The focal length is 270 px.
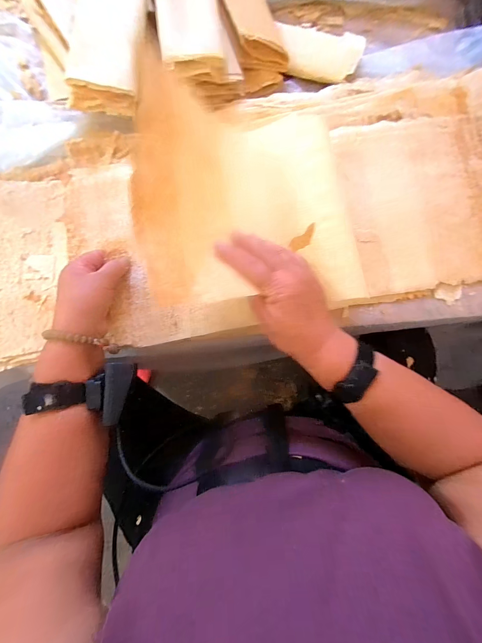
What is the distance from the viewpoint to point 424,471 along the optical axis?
10.91 inches

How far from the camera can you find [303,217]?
34.6 cm

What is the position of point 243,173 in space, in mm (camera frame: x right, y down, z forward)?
(3, -188, 341)

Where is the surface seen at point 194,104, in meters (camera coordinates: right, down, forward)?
(-0.054, -0.252, 0.313)

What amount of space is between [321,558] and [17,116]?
28.94 inches

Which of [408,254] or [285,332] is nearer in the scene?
[285,332]

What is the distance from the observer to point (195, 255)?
0.906 ft

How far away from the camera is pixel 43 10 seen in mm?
491

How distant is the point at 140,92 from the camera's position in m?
0.24

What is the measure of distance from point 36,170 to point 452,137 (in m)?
0.69

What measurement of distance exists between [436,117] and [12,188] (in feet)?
2.32

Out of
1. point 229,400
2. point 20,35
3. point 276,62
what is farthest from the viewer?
point 229,400

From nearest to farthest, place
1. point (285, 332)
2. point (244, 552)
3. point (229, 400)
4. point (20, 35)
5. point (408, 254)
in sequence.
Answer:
point (244, 552), point (285, 332), point (408, 254), point (20, 35), point (229, 400)

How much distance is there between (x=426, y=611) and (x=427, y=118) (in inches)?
24.55

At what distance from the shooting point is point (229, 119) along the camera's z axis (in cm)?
44.4

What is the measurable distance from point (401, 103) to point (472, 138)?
0.425 ft

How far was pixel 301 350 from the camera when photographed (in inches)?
11.48

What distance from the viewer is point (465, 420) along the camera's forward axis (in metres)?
0.28

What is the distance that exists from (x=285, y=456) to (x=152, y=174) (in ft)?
1.08

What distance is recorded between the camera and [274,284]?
0.28 metres

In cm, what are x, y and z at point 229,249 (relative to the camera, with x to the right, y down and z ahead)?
(-1.3, -7.9, 29.4)

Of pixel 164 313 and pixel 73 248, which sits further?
pixel 73 248

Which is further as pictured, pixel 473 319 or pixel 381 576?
pixel 473 319
